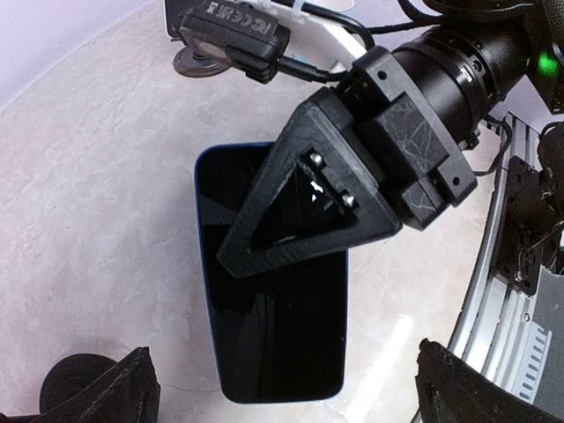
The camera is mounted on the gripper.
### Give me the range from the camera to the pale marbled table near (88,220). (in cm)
about 28.0cm

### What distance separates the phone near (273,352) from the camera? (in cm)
about 15.6cm

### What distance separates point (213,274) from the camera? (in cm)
about 14.7cm

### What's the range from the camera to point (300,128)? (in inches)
about 4.5in

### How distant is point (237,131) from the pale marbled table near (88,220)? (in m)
about 0.192m

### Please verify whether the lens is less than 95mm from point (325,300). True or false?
false

